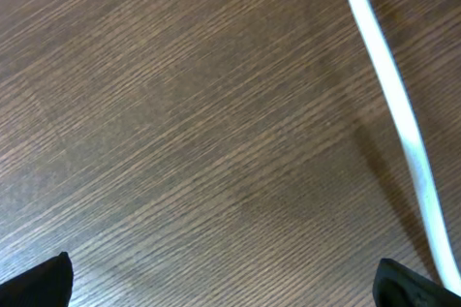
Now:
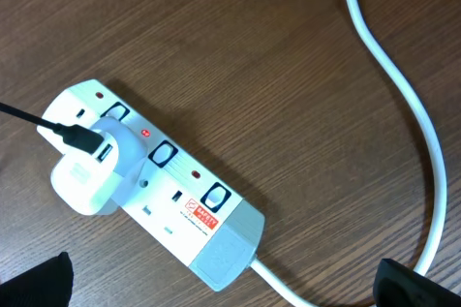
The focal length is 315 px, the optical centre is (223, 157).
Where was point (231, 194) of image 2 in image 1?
out of view
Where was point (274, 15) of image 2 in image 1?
[295, 240]
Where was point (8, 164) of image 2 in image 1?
out of view
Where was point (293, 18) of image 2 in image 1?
[330, 249]
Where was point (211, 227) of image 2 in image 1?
out of view
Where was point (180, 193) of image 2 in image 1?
out of view
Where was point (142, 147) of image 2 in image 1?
out of view
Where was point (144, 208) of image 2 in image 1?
out of view
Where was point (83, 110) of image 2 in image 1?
out of view
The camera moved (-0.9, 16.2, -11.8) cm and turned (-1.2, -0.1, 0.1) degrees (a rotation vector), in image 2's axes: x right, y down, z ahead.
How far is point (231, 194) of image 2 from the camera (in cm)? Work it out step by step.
In image 1: out of view, so can't triangulate
Depth by eye ≈ 23.6 cm
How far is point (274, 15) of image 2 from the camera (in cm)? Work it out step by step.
In image 1: (295, 240)
Lens distortion: small
Corrected for the turn = (295, 240) rotated by (1.2, 0.1, -0.1) degrees = (295, 233)
Disparity in y = 233 - 15 = 218 px
Pixels from centre = 233 - 157 = 76 px
Depth = (focal length × move down - pixels from centre × move ahead) / disparity = (315 × 16.2 - 76 × (-11.8)) / 218 = (5103 - (-896.8)) / 218 = 5999.8 / 218 = 27.5 cm
